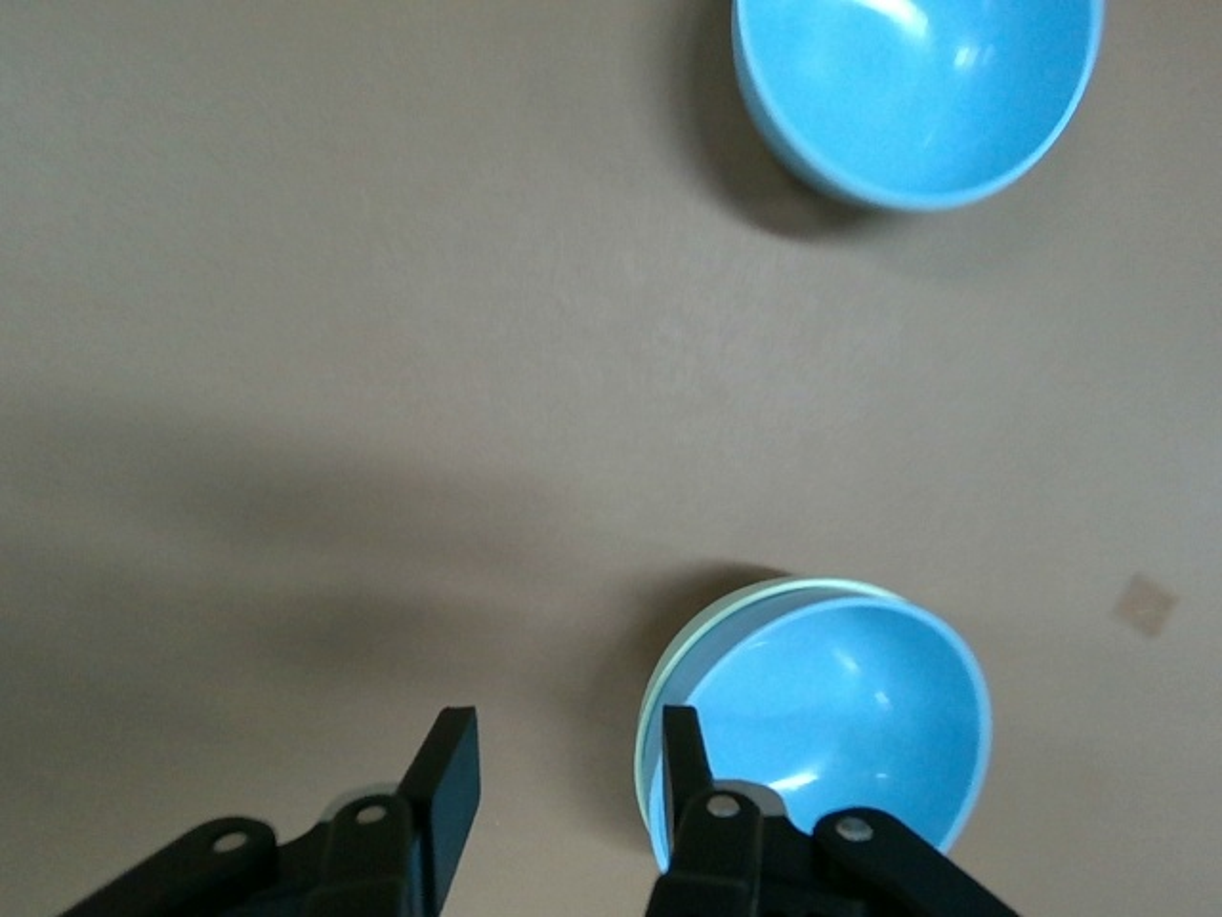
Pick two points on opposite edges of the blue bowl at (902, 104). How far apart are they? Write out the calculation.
True size ≈ 11.4 cm
Edge pixels: (747, 105), (1077, 105)
Size in pixels = 1077 - 747 = 330 px
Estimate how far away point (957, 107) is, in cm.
28.7
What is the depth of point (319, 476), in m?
0.29
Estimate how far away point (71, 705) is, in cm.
29.0
